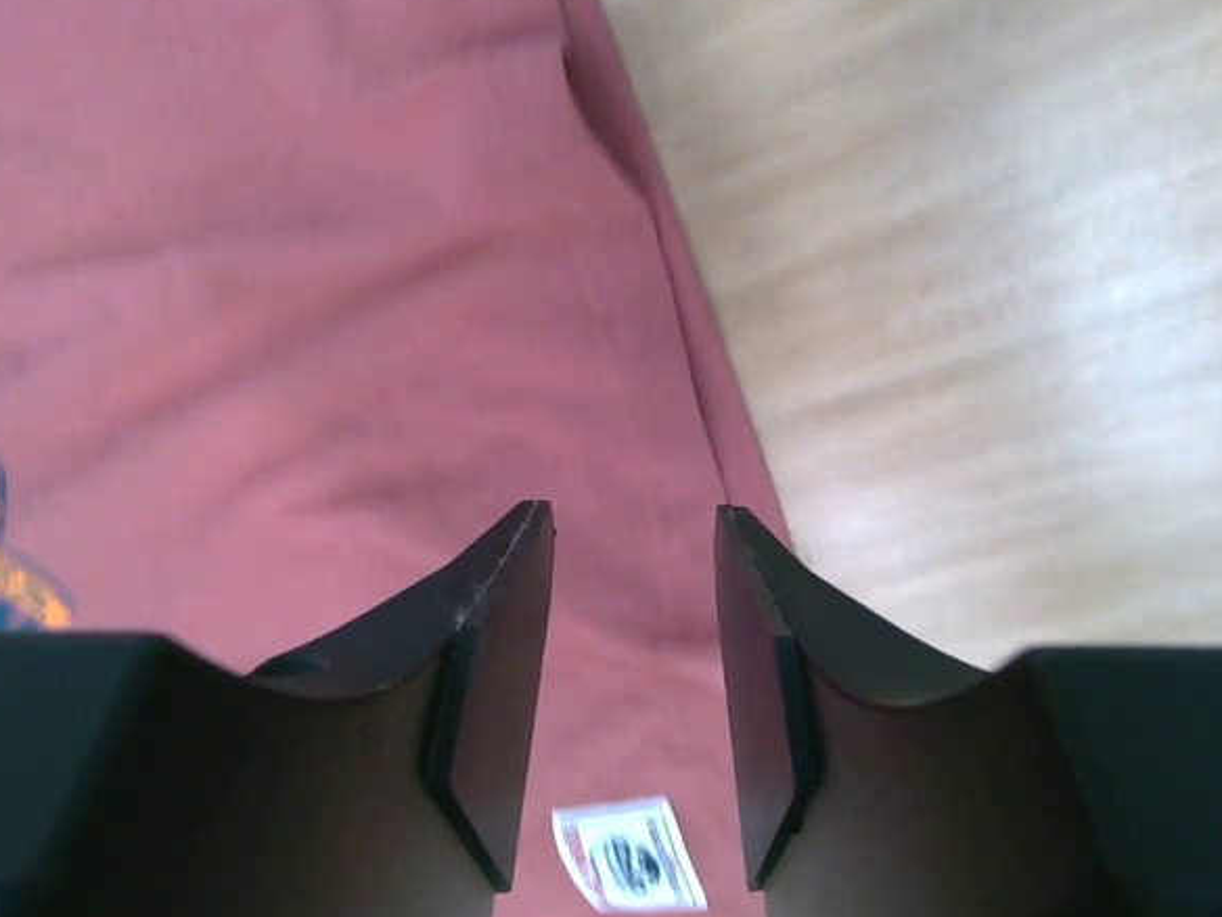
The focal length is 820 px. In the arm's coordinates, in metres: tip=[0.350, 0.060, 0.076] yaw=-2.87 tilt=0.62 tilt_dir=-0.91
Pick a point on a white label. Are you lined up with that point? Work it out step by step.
White label: at (628, 865)
Going straight down, the gripper lands at: (696, 421)
Error right in the image ≈ -0.018 m
Error up in the image ≈ -0.151 m
Image right, in the arm's axes = (cos(yaw), sin(yaw)) = (cos(-2.87), sin(-2.87)) = (-0.963, -0.268)
Image up, in the arm's axes = (-sin(yaw), cos(yaw)) = (0.268, -0.963)
Move = error right × image right + error up × image up = -0.018 × (-0.963, -0.268) + (-0.151) × (0.268, -0.963) = (-0.023, 0.150) m
New position = tip + move = (0.350, 0.060) + (-0.023, 0.150) = (0.327, 0.210) m
Length of the move = √((-0.023)² + 0.150²) = 0.152 m
Lined up (within 0.02 m)? 0.152 ≥ 0.02, so no
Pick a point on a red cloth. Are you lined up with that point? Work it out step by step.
Red cloth: at (335, 283)
Going straight down, the gripper lands at: (696, 421)
Error right in the image ≈ -0.097 m
Error up in the image ≈ 0.031 m
Image right, in the arm's axes = (cos(yaw), sin(yaw)) = (cos(-2.87), sin(-2.87)) = (-0.963, -0.268)
Image up, in the arm's axes = (-sin(yaw), cos(yaw)) = (0.268, -0.963)
Move = error right × image right + error up × image up = -0.097 × (-0.963, -0.268) + 0.031 × (0.268, -0.963) = (0.102, -0.004) m
New position = tip + move = (0.350, 0.060) + (0.102, -0.004) = (0.452, 0.056) m
Length of the move = √(0.102² + (-0.004)²) = 0.102 m
Lined up (within 0.02 m)? 0.102 ≥ 0.02, so no
